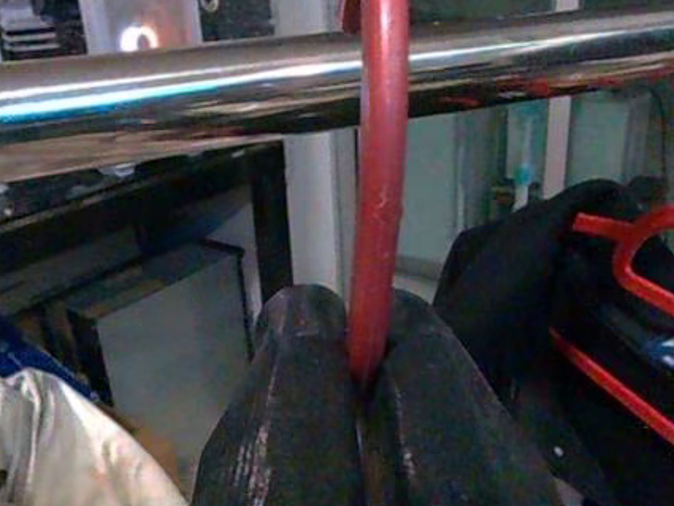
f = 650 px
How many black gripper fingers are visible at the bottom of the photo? Two fingers.
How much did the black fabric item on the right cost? The photo can't show its price.
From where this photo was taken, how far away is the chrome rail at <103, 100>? 4.6 inches
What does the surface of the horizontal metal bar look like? It is smooth and shiny, with bright streaks of reflected light along it.
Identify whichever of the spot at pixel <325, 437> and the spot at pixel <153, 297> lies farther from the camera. The spot at pixel <153, 297>
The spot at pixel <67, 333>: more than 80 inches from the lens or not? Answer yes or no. No
